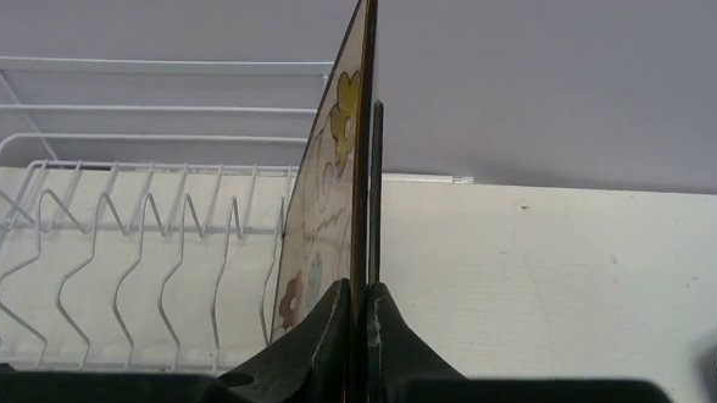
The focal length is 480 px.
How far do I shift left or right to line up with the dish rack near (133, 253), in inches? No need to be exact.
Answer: 7 in to the left
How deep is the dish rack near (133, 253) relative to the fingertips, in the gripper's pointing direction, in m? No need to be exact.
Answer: About 0.14 m
